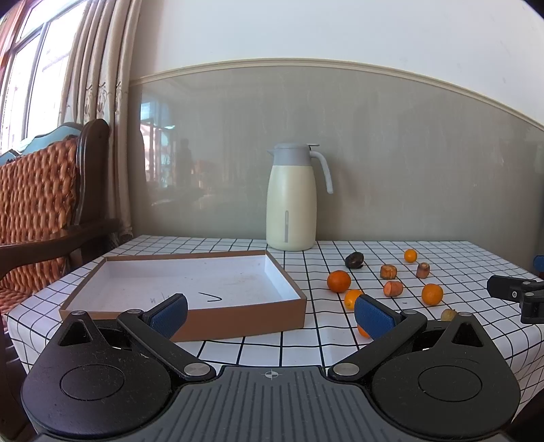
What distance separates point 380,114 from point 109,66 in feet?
3.051

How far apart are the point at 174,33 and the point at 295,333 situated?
1.002 meters

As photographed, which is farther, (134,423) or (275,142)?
(275,142)

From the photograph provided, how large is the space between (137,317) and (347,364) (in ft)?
0.253

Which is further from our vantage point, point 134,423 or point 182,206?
point 182,206

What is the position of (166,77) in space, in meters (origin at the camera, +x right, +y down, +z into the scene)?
(-0.354, -0.531, 0.683)

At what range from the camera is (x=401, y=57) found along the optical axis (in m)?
0.635

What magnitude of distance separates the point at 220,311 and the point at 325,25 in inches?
35.45

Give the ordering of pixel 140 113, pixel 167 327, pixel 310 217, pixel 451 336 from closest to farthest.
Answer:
pixel 451 336
pixel 167 327
pixel 310 217
pixel 140 113

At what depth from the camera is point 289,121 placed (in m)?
0.705

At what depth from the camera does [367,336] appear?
29.5 centimetres

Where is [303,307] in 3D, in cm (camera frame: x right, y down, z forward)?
(4.0, 9.2, 31.5)

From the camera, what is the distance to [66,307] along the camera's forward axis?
25.1cm

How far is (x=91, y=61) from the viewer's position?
58.5cm

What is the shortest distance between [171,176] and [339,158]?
53.0cm

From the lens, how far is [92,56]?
57.9cm

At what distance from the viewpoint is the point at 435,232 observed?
746mm

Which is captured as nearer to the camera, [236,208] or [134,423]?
[134,423]

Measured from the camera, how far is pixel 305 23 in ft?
2.074

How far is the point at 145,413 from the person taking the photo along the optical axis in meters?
0.040

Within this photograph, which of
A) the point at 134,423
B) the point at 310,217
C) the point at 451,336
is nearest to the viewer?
the point at 134,423

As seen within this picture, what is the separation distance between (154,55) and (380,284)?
3.295 ft

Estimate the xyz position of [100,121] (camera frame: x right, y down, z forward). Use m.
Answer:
(-0.552, -0.367, 0.625)
